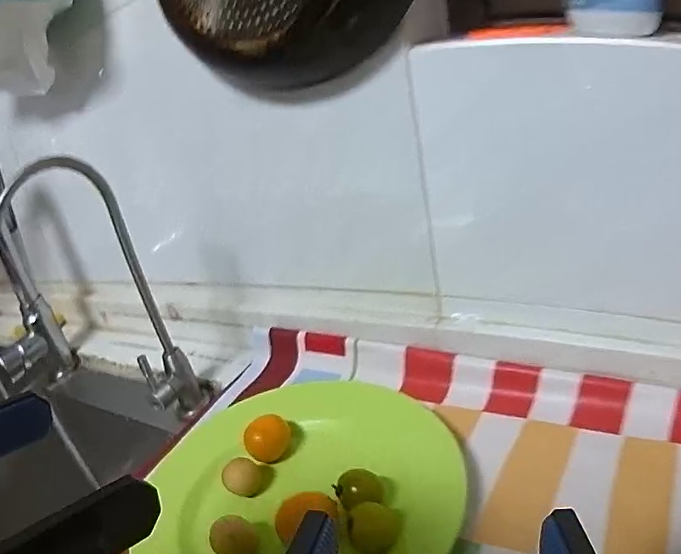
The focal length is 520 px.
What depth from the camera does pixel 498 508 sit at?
0.888ft

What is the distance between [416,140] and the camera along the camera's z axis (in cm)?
34.4

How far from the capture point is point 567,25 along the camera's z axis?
0.300 meters

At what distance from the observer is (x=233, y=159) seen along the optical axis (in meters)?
0.433

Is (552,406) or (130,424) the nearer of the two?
(552,406)

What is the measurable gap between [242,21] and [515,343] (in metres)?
0.295

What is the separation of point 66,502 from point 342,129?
385mm

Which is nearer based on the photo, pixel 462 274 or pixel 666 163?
pixel 666 163

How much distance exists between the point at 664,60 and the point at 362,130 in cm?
20.4

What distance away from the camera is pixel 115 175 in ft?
1.731

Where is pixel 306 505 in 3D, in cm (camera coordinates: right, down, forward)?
(-2.2, 12.3, 26.8)

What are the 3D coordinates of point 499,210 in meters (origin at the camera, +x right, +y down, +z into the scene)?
(0.103, -0.046, 0.336)

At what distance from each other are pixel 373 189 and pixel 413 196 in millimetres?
32

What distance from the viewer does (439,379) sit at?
38.3 centimetres

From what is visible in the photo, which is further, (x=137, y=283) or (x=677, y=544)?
(x=137, y=283)

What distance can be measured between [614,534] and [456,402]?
0.157m

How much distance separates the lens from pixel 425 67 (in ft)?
1.038

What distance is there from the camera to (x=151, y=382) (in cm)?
42.5

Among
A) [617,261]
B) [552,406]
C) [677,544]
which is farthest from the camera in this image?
[552,406]

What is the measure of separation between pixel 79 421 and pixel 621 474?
51.6 cm

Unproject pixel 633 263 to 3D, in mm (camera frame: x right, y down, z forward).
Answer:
(186, -15, 299)

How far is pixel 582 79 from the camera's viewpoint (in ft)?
0.883

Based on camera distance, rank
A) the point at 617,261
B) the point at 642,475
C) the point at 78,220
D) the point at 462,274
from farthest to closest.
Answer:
the point at 78,220 → the point at 462,274 → the point at 617,261 → the point at 642,475
